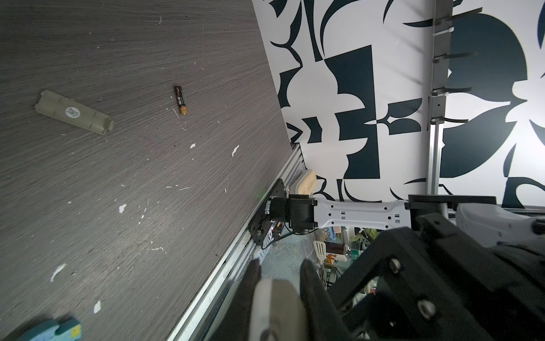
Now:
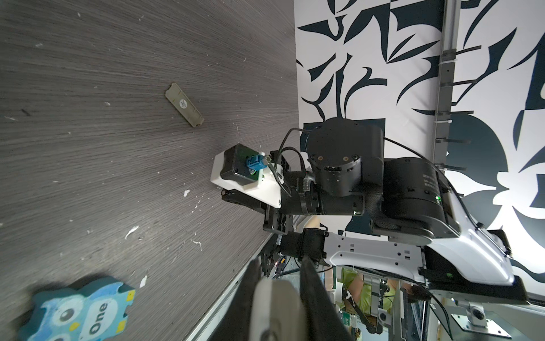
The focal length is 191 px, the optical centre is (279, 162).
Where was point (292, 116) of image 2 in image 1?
[259, 71]
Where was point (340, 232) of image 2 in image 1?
[339, 182]
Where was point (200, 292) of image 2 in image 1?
[178, 287]
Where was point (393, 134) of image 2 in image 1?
[382, 64]
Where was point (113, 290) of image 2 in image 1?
[47, 336]
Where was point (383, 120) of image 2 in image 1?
[369, 48]
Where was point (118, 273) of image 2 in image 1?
[58, 312]
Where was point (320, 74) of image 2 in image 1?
[285, 4]
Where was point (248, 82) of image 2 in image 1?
[176, 49]
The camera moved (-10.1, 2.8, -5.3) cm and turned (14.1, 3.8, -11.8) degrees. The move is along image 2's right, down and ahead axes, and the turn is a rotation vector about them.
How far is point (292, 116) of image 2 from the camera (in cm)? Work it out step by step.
Match in image 1: (259, 71)
Lens distortion: small, but non-square pixels can throw off triangulation
Depth by eye ≈ 65.1 cm
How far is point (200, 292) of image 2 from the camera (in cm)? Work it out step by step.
Match in image 1: (178, 287)
Lens distortion: small, but non-square pixels can throw off triangulation
Depth by eye ≈ 30.1 cm
